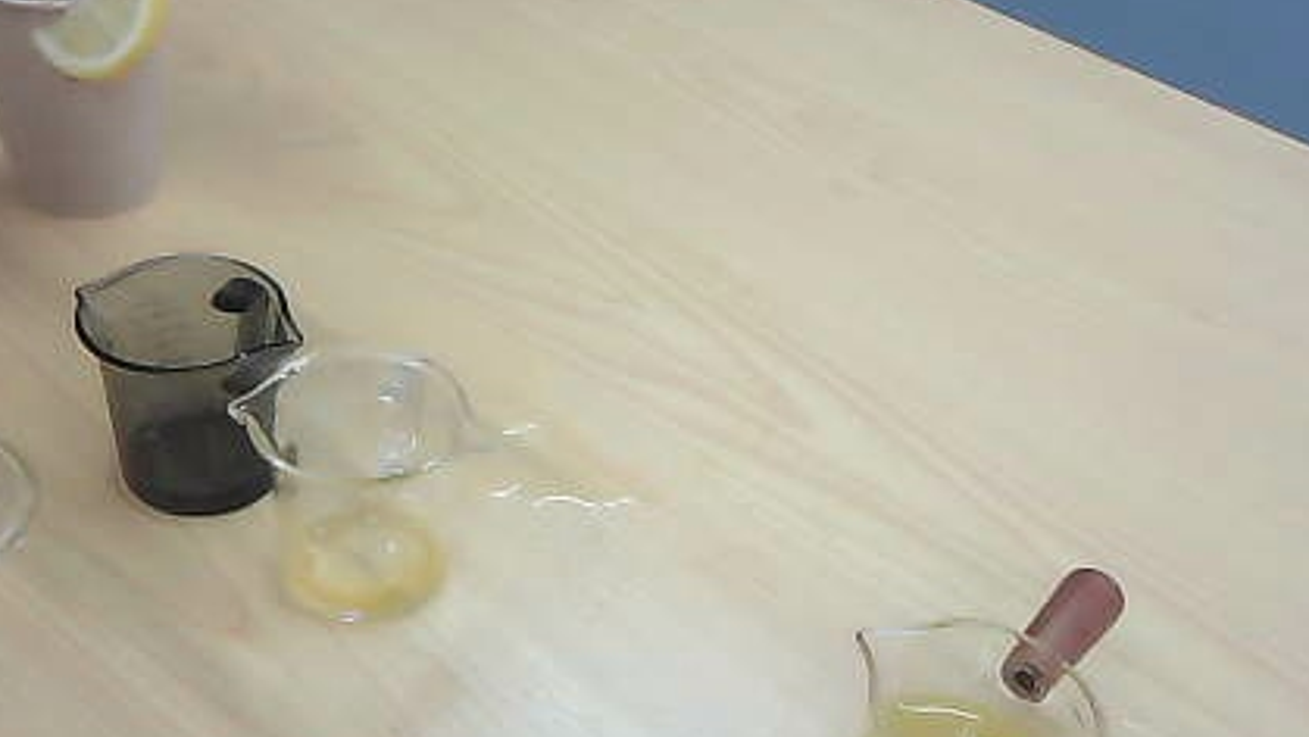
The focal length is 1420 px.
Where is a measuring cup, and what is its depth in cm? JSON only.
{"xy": [182, 332], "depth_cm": 44.6}
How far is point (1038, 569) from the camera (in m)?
0.473
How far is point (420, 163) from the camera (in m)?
0.615
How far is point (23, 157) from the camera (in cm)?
53.6
